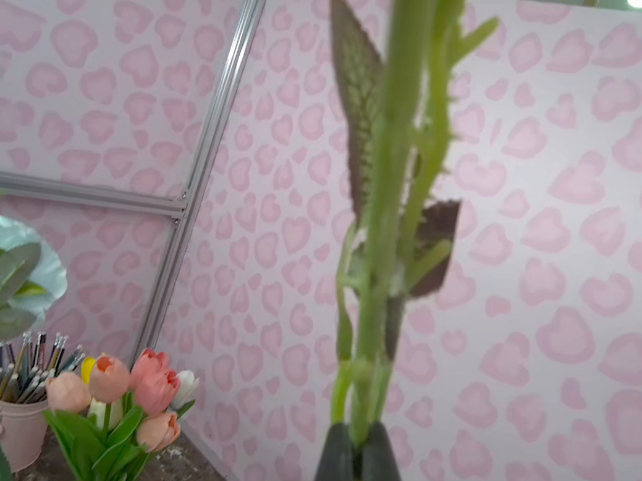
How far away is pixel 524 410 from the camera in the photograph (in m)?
0.58

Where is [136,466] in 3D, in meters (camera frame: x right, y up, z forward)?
(-0.192, -0.220, 0.469)

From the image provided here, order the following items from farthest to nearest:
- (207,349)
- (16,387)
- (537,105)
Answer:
(207,349) → (16,387) → (537,105)

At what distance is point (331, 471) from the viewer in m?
0.08

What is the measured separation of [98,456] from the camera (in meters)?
0.46

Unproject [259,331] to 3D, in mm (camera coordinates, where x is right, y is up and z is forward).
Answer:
(-122, -169, 869)

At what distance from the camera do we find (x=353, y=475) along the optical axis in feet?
0.28

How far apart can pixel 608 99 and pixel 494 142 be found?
0.528 ft

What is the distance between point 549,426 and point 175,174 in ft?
2.74

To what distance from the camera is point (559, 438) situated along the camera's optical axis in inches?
21.86

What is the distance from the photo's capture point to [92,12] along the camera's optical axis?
28.18 inches

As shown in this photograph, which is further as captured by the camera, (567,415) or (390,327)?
(567,415)

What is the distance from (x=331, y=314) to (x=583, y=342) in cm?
40.7

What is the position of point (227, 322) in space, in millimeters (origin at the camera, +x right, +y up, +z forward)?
(-197, -160, 922)

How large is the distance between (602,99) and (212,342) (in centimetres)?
84.0

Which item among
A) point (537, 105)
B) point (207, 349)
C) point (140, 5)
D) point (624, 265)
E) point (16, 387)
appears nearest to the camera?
point (624, 265)

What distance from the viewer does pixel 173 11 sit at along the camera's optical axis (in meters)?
0.81

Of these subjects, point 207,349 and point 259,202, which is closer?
point 259,202

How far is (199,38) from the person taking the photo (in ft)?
2.84

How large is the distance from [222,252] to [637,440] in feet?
2.56

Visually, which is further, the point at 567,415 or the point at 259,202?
the point at 259,202

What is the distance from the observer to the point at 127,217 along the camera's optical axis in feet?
2.98

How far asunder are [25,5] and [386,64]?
2.657 feet
